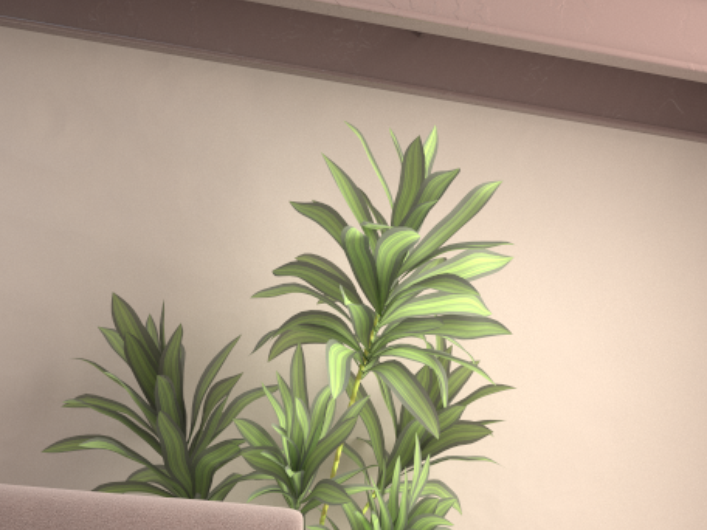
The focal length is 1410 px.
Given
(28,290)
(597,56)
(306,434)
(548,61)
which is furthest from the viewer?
(548,61)

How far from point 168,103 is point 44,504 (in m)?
1.35

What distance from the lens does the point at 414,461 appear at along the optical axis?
3344mm

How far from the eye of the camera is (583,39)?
3324 millimetres

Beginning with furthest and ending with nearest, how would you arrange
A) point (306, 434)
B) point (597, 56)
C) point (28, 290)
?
1. point (28, 290)
2. point (597, 56)
3. point (306, 434)

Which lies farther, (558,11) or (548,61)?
(548,61)

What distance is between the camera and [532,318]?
3989 millimetres

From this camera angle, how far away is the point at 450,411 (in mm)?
3477

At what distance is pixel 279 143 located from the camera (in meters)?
3.91

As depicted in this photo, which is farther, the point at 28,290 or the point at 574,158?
the point at 574,158

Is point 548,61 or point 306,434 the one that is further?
point 548,61

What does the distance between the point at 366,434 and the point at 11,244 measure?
104 cm

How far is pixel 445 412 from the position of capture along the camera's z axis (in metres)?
3.49

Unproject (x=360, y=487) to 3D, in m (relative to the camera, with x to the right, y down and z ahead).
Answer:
(0.01, 0.50, 3.20)

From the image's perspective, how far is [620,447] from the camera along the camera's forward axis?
158 inches

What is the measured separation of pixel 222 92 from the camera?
3.90 metres

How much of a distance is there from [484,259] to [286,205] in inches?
27.8

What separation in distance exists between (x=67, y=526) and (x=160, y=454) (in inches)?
24.6

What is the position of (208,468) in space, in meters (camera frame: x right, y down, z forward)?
(-0.34, 0.48, 3.36)

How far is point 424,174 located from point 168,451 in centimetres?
87

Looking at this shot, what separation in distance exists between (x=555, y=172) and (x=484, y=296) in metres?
0.40

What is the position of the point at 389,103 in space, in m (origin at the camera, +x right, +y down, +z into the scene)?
(0.10, -0.43, 3.97)

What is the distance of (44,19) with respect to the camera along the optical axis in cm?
382
